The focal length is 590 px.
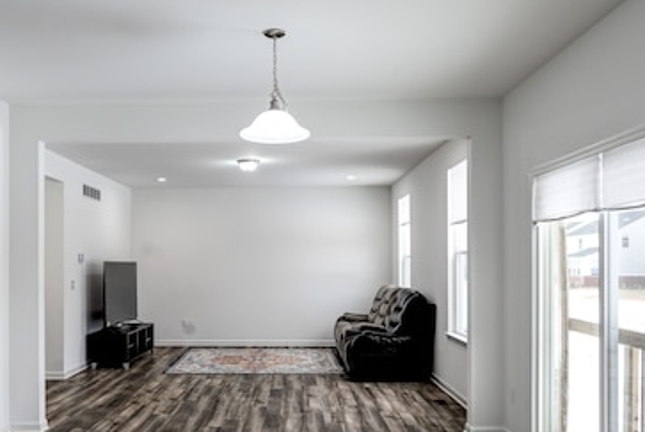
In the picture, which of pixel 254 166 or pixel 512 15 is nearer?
pixel 512 15

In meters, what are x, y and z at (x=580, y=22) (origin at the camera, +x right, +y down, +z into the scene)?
(1.36, -1.02, 3.33)

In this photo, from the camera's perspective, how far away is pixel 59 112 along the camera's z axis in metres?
4.64

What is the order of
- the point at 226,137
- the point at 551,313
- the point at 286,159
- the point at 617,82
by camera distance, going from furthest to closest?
the point at 286,159, the point at 226,137, the point at 551,313, the point at 617,82

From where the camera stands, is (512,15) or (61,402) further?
(61,402)

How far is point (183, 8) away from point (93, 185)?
5.04 m

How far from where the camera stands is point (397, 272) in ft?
28.0

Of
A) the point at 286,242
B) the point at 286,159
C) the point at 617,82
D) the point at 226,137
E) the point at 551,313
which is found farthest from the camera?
the point at 286,242

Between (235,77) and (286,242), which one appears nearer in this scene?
(235,77)

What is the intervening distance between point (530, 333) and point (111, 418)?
343 cm

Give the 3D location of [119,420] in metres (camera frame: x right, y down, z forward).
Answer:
(-1.71, 1.73, 4.73)

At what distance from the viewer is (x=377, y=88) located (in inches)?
174

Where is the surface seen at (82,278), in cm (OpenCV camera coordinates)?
(-298, 77, 705)

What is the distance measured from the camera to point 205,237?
29.8ft

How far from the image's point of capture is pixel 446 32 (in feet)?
11.3

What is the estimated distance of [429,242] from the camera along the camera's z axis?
674 centimetres

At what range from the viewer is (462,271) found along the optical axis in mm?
5939

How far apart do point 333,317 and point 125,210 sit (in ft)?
11.8

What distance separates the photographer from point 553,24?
3.35m

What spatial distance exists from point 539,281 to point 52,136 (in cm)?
383

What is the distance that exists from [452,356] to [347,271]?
3471mm

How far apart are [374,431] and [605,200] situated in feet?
8.12

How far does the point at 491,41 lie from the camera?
359 cm
